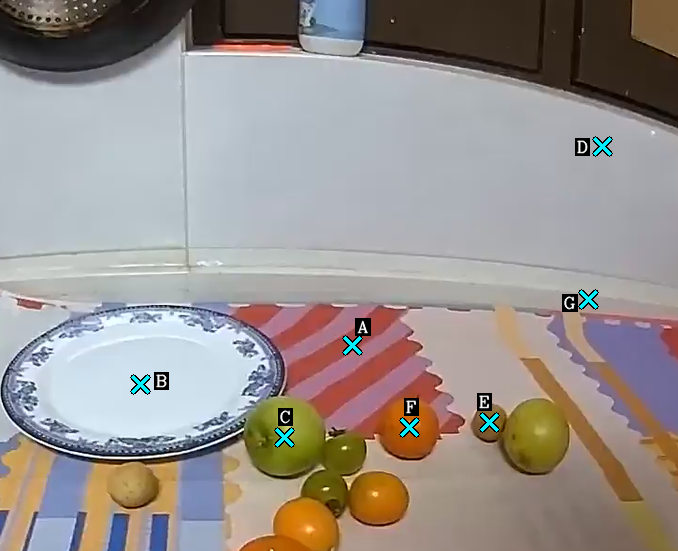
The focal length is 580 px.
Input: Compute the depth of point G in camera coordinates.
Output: I'd say 61.5 centimeters.
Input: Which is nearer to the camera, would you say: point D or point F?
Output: It looks like point F is nearer.
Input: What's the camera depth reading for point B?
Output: I'd estimate 41.5 centimeters.
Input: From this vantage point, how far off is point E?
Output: The depth is 39.9 centimeters.
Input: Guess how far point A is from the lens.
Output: 51.0 centimeters or so.
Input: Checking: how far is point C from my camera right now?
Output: Roughly 32.4 centimeters.
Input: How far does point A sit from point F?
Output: Approximately 15.4 centimeters.
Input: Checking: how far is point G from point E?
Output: roughly 29.1 centimeters
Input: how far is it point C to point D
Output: Around 46.3 centimeters.
